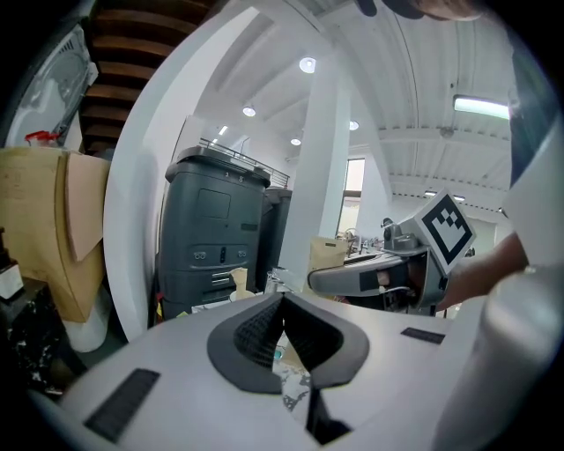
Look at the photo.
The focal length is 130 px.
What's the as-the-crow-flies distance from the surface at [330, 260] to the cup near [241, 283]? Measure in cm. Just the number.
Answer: 20
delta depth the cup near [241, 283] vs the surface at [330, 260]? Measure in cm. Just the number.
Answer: 11
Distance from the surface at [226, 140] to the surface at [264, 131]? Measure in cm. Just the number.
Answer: 177
